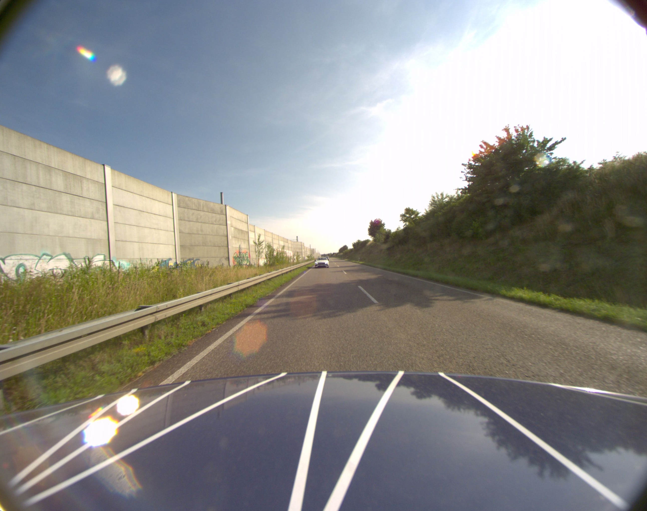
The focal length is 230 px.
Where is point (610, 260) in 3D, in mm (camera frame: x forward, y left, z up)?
(7872, -9919, -68)

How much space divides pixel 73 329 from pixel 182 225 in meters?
14.4

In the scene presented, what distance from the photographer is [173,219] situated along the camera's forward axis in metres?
17.2

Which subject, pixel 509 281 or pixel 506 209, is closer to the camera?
pixel 509 281

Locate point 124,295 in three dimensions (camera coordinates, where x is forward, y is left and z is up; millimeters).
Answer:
(7038, 6195, -1170)

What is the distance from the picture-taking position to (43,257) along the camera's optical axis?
945 centimetres

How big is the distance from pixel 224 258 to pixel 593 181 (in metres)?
26.3

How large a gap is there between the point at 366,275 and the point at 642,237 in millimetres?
12845

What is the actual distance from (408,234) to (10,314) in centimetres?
3688

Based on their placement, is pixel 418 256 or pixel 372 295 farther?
pixel 418 256

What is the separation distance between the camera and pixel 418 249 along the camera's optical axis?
27.7 metres

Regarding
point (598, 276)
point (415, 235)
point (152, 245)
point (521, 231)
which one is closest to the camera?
point (598, 276)

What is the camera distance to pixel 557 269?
9.19m

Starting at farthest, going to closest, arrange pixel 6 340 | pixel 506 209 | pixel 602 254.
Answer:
pixel 506 209, pixel 602 254, pixel 6 340

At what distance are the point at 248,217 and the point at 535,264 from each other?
25.4 m

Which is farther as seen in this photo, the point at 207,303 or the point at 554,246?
the point at 554,246

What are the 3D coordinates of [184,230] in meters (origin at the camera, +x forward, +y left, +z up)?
(17.93, 11.08, 2.19)

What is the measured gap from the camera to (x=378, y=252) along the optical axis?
50.0m

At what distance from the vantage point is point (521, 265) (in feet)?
36.0

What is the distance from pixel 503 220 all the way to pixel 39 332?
21171 millimetres

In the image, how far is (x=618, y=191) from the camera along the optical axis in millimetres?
10776

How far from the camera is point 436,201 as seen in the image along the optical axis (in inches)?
1252

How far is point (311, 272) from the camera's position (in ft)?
77.7
